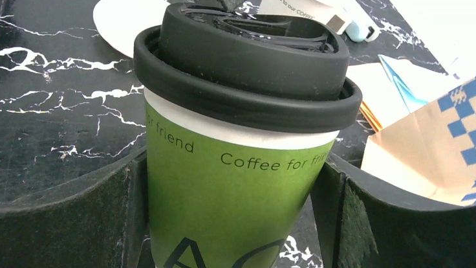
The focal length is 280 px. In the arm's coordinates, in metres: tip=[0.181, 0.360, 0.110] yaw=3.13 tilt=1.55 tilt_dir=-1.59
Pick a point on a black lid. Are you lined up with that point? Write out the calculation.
Black lid: pixel (278, 55)
Going straight down, the gripper lands at: (232, 148)
Error right in the picture ≈ -0.015 m (measured in the arm's xy plane; from this camera angle, the point appears right of the landing spot)
Error up in the picture ≈ -0.021 m (measured in the arm's xy plane; from this camera angle, the point appears above the landing spot)
Picture right, in the arm's axes = (cos(yaw), sin(yaw)) = (cos(3.13), sin(3.13)) = (-1.000, 0.012)
Picture up, in the arm's axes = (-sin(yaw), cos(yaw)) = (-0.012, -1.000)
Move = error right × picture right + error up × picture up = -0.015 × (-1.000, 0.012) + (-0.021) × (-0.012, -1.000) = (0.015, 0.021) m
Target = tip + move = (0.181, 0.360) + (0.015, 0.021) = (0.196, 0.381) m
Distance to move = √(0.015² + 0.021²) = 0.026 m
Lined up (within 0.02 m)? 0.026 ≥ 0.02, so no
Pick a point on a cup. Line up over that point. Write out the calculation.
Cup: pixel (240, 142)
Going straight down, the gripper lands at: (232, 148)
Error right in the picture ≈ -0.017 m (measured in the arm's xy plane; from this camera angle, the point appears right of the landing spot)
Error up in the picture ≈ -0.035 m (measured in the arm's xy plane; from this camera angle, the point appears above the landing spot)
Picture right, in the arm's axes = (cos(yaw), sin(yaw)) = (cos(3.13), sin(3.13)) = (-1.000, 0.012)
Picture up, in the arm's axes = (-sin(yaw), cos(yaw)) = (-0.012, -1.000)
Move = error right × picture right + error up × picture up = -0.017 × (-1.000, 0.012) + (-0.035) × (-0.012, -1.000) = (0.017, 0.035) m
Target = tip + move = (0.181, 0.360) + (0.017, 0.035) = (0.198, 0.395) m
Distance to move = √(0.017² + 0.035²) = 0.039 m
Lined up before moving (within 0.02 m)? 0.039 ≥ 0.02, so no
